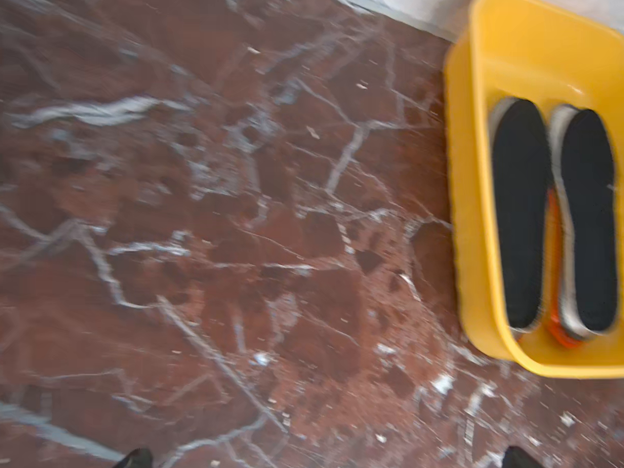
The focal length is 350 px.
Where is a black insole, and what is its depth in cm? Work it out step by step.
Location: (520, 146)
Endpoints: (518, 100), (528, 326)
Size in pixels = sqrt((528 - 518)^2 + (326 - 100)^2) = 226 px
Actual size ≈ 22.9 cm
Depth = focal length * actual size / size in pixels = 350 * 22.9 / 226 = 35.5 cm
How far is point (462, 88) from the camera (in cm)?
34.2
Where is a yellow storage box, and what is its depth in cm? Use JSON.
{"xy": [534, 52], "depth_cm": 40.6}
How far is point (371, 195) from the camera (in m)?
0.342
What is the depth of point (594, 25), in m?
0.379
